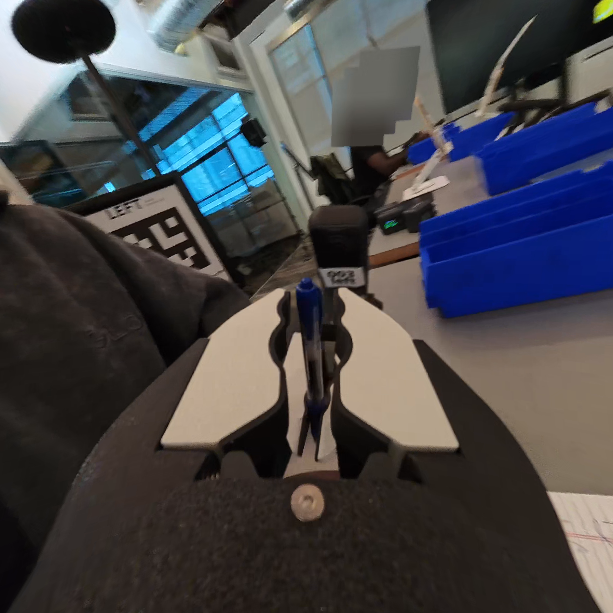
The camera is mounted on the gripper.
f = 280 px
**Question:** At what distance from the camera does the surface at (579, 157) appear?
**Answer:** The surface at (579, 157) lies at roughly 62.8 cm from the camera.

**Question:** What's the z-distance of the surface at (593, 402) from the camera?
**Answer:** The surface at (593, 402) sits 23.9 cm from the camera.

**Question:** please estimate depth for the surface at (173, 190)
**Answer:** Looking through the camera, the surface at (173, 190) is about 64.2 cm away.

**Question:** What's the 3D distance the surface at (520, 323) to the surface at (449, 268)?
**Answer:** The surface at (449, 268) lies at a distance from the surface at (520, 323) of about 11.4 cm.

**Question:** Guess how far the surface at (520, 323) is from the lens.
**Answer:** Looking through the camera, the surface at (520, 323) is about 35.2 cm away.

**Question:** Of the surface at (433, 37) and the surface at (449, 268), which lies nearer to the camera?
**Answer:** The surface at (433, 37) and the surface at (449, 268) differ in depth, and the closer of them is the surface at (449, 268).

